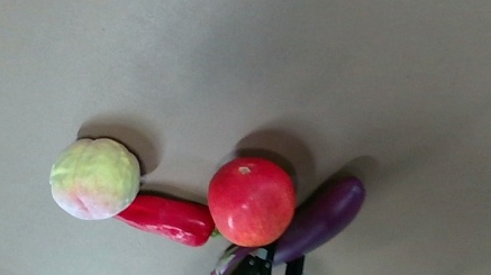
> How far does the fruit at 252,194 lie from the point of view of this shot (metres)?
It's roughly 0.348 metres from the lens.
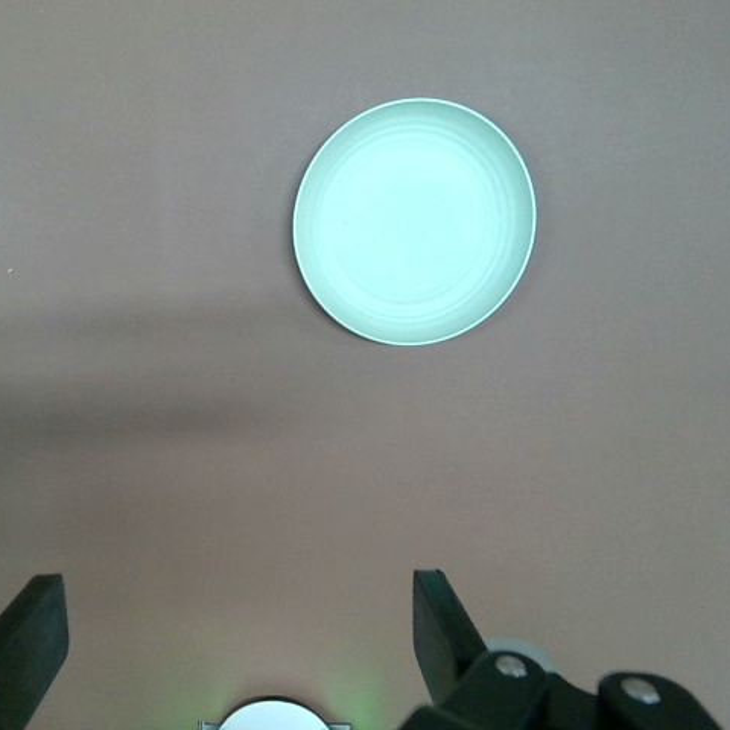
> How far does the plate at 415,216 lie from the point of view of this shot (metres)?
It's roughly 0.561 metres from the lens.
